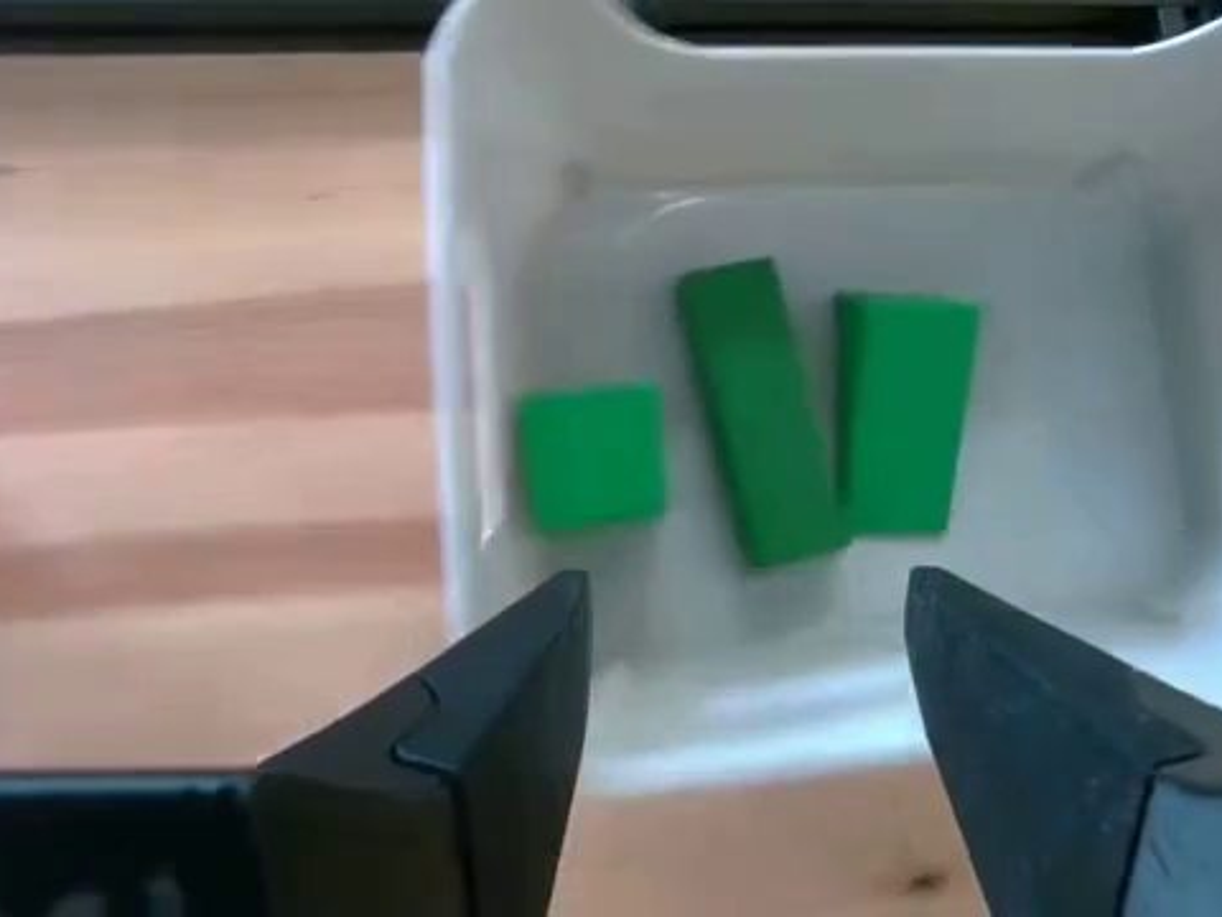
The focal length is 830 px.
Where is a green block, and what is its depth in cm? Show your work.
Location: (729, 296)
Endpoints: (721, 265), (799, 558)
Size in the image = √((799 − 721)² + (558 − 265)²) = 303 px
True size ≈ 7.6 cm
Distance = focal length × true size / size in the image = 830 × 7.6 / 303 = 20.8 cm
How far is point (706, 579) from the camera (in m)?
0.213
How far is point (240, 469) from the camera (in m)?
0.205
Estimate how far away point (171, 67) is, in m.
0.215
